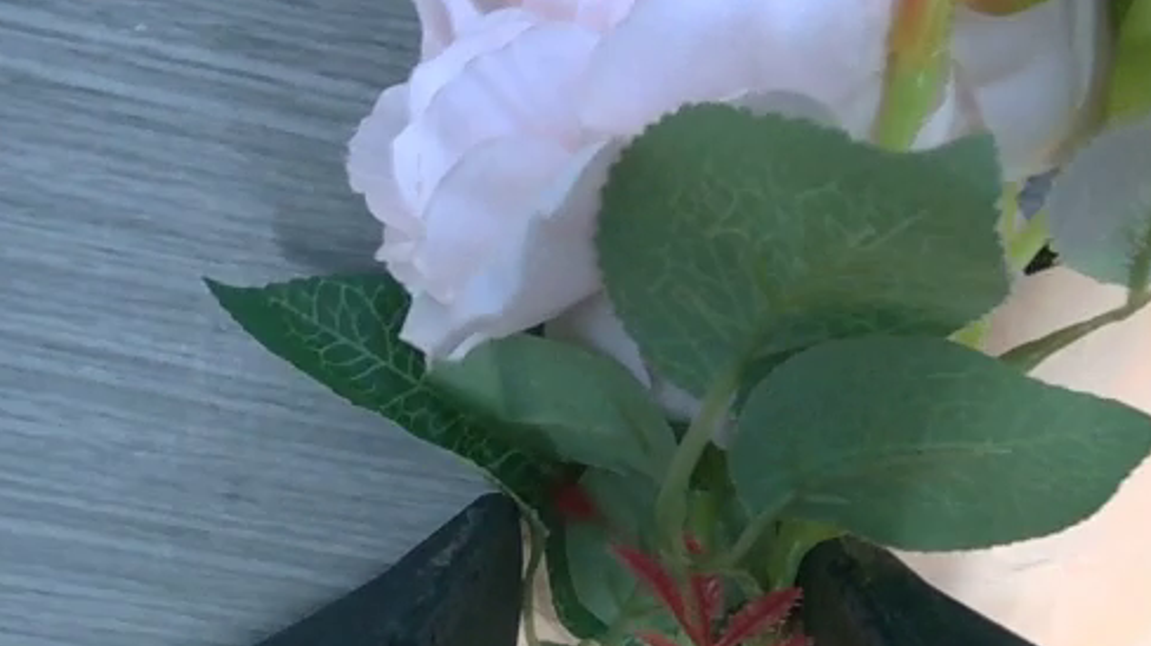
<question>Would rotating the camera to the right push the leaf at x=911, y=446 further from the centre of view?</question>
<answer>No.</answer>
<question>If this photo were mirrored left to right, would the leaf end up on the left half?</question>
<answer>Yes.</answer>
